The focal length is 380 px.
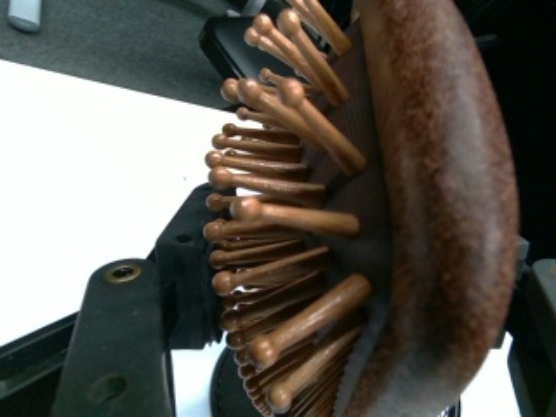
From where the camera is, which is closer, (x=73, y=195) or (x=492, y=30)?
(x=73, y=195)

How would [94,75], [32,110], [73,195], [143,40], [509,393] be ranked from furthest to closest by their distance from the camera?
[143,40] → [94,75] → [509,393] → [32,110] → [73,195]

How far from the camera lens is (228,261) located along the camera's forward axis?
0.08 metres

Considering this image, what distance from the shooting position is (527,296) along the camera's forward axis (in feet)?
0.23

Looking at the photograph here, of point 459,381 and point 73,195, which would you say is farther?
point 73,195

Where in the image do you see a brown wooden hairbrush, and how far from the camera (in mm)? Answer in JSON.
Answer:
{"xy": [428, 200], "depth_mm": 49}

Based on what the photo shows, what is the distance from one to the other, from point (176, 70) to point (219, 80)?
170mm

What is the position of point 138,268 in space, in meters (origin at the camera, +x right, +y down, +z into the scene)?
(-0.029, 0.012, 0.079)

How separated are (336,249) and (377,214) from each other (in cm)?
1.2

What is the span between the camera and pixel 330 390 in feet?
0.22

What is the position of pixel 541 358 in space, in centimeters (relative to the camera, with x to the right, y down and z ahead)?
(4.6, 2.6, 6.3)

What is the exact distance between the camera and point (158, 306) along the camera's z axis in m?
0.07

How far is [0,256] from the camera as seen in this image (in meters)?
0.19

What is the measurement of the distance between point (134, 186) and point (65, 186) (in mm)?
40

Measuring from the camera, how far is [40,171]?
8.81 inches

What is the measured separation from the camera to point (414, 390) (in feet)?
0.18

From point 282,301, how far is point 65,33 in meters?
1.40

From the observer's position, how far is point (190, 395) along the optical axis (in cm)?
20.3
